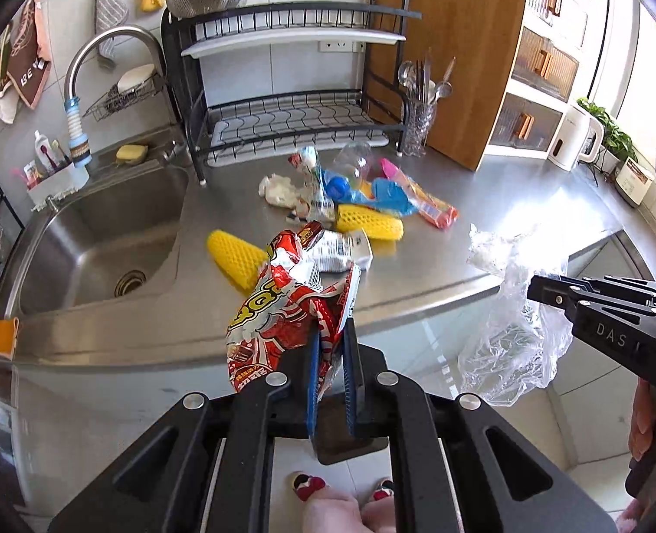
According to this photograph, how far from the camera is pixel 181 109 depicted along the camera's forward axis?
0.359 m

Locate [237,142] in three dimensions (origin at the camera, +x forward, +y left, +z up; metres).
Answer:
(0.395, 0.153, 0.206)

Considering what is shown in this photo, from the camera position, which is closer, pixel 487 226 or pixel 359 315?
pixel 359 315

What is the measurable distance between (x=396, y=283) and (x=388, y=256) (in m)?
0.044

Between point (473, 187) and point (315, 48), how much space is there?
19.35 inches

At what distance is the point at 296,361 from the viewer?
0.090 m

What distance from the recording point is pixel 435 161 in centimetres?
51.5

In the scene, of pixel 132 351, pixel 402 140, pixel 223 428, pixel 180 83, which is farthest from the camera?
pixel 402 140

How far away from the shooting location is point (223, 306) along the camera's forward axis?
0.994 ft

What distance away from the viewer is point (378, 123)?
1.933ft

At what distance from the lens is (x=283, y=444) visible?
837mm

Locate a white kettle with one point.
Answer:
(577, 137)

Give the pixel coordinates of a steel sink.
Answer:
(98, 236)

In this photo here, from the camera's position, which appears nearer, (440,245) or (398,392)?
(398,392)

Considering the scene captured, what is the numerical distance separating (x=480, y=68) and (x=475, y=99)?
71 mm

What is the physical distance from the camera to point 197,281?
0.324m

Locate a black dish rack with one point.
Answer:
(288, 111)

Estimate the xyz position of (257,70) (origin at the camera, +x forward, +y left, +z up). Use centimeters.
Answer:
(49.9, 17.3, 46.7)

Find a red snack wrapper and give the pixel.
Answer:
(283,306)

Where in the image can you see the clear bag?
(509,337)

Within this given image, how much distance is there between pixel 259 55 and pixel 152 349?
63.2 centimetres

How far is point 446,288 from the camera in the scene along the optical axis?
32.6 centimetres
